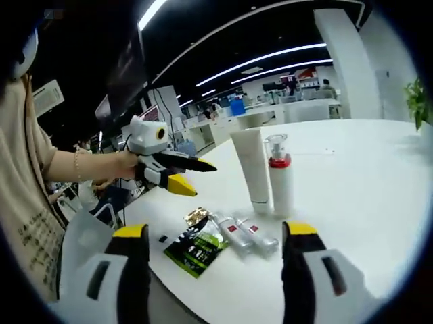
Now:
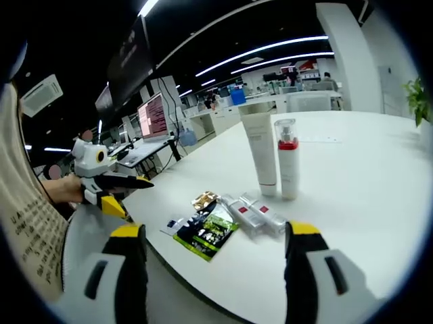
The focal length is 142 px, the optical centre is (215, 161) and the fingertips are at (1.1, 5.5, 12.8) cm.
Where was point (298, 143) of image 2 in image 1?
[290, 159]
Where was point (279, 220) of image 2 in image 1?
[269, 240]
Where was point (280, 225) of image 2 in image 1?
[269, 244]
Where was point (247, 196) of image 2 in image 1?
[238, 215]
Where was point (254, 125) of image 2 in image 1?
[243, 142]
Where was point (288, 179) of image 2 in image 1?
[280, 197]
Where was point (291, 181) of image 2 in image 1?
[283, 199]
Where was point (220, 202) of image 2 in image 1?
[212, 219]
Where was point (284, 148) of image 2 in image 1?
[275, 166]
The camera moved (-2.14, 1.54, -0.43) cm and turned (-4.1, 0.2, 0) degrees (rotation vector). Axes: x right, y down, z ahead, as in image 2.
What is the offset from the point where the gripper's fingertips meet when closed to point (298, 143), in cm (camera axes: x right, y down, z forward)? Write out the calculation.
Same point in image 1: (290, 159)
Lens distortion: too large to triangulate
Estimated depth ≈ 22.4 cm
Right of the camera ≈ 15.0 cm
Down from the camera ≈ -3.2 cm
Offset = (right, down, depth) - fingertips = (15.0, -3.2, 22.4) - (1.1, 5.5, 12.8) = (13.9, -8.7, 9.6) cm
Between the fingers? no
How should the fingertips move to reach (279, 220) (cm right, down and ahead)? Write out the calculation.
Same point in image 1: (269, 240)
Lens distortion: too large to triangulate
Estimated depth ≈ 20.1 cm
Right of the camera ≈ 10.6 cm
Down from the camera ≈ 9.7 cm
Offset = (right, down, depth) - fingertips = (10.6, 9.7, 20.1) - (1.1, 5.5, 12.8) = (9.5, 4.2, 7.3) cm
Between the fingers? no
